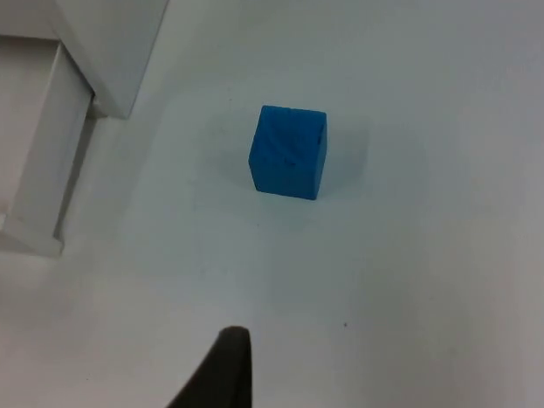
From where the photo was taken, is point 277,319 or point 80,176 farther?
point 80,176

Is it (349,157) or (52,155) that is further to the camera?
(349,157)

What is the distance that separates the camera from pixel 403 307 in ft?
1.238

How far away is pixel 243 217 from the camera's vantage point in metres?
0.420

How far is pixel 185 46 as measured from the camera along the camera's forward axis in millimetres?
501

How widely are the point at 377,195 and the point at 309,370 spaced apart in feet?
0.475

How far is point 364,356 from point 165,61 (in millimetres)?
314

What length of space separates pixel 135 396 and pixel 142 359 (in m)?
0.025

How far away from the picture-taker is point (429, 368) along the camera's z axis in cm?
35.8

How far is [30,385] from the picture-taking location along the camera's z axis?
1.233 feet

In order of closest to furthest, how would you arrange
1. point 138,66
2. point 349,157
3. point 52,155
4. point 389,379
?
point 389,379, point 52,155, point 349,157, point 138,66

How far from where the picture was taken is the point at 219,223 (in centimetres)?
41.9

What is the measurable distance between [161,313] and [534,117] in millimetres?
333

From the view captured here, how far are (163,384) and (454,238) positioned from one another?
0.235 m

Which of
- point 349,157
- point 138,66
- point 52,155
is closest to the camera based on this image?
point 52,155

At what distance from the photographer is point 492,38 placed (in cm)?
47.5

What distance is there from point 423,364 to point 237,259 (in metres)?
0.152

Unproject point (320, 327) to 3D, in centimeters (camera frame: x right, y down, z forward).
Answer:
(3.5, 8.8, 37.6)

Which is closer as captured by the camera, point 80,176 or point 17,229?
point 17,229

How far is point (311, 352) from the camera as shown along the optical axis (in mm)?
369

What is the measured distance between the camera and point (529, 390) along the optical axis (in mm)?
346

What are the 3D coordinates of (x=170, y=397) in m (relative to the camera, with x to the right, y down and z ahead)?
(-0.070, 0.133, 0.364)

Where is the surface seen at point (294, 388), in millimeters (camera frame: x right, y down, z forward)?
(15, 125, 359)
